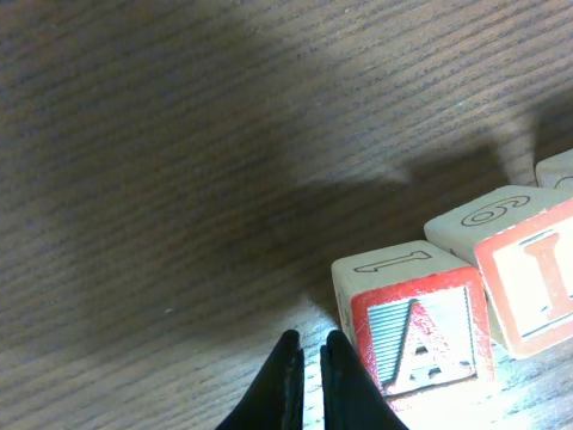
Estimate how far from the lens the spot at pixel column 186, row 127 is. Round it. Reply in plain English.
The estimated depth of the spot at pixel column 186, row 127 from the camera is 11 cm.
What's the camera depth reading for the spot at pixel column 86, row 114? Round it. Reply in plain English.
From the viewpoint of this photo, the spot at pixel column 86, row 114 is 10 cm away.
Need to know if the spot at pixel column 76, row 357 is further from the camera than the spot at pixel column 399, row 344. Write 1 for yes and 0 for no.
1
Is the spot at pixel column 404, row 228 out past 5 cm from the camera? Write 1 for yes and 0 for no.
1
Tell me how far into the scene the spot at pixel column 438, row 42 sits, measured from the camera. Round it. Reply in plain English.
The camera is separated from the spot at pixel column 438, row 42 by 10 cm.
